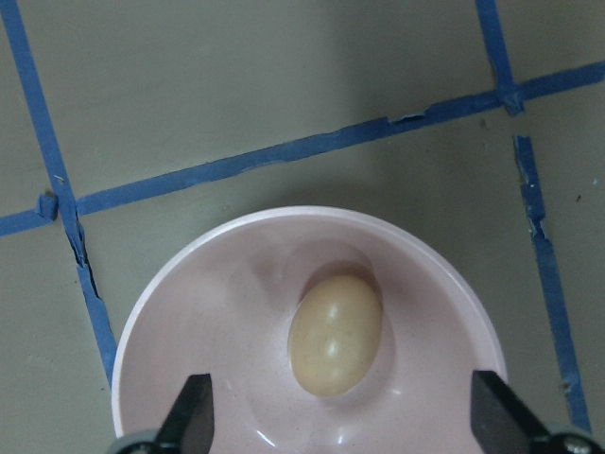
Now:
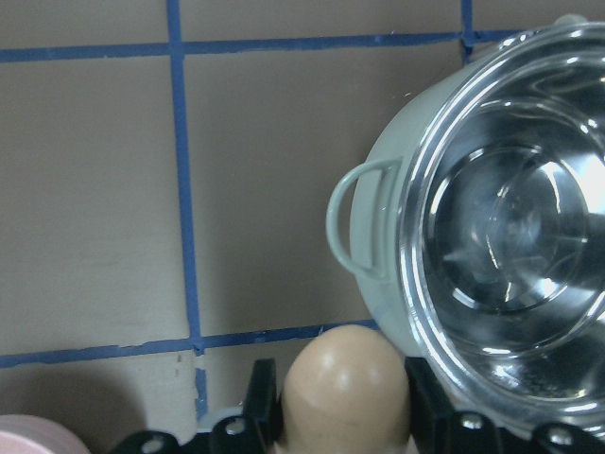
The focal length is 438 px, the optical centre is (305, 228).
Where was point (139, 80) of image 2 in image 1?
out of view
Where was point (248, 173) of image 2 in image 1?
out of view
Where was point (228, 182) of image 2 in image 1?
out of view
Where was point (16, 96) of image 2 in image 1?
out of view
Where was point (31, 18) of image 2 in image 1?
out of view
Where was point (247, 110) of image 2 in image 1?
out of view
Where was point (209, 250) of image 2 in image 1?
out of view
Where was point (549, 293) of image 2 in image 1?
out of view
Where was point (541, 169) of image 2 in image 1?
out of view
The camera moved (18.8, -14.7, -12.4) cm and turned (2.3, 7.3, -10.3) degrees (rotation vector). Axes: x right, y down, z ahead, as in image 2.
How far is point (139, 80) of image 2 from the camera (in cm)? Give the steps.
Match in image 1: out of view, so can't triangulate
Depth by eye ≈ 34.8 cm
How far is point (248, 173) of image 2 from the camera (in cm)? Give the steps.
Match in image 1: out of view, so can't triangulate
Depth by eye ≈ 36.0 cm
